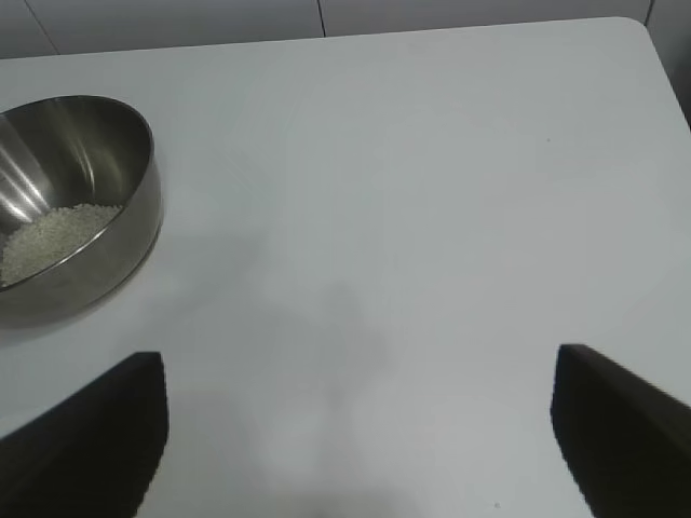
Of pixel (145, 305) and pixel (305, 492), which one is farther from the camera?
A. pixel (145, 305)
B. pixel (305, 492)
A
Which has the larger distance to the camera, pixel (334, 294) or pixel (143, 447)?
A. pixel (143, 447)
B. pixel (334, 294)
B
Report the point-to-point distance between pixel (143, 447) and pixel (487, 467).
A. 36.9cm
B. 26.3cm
B
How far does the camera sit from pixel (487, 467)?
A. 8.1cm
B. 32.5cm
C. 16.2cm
B
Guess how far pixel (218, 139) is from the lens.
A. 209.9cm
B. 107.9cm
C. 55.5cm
C
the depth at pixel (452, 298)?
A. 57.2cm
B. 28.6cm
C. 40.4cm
C
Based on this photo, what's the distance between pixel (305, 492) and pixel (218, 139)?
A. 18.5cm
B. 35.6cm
B
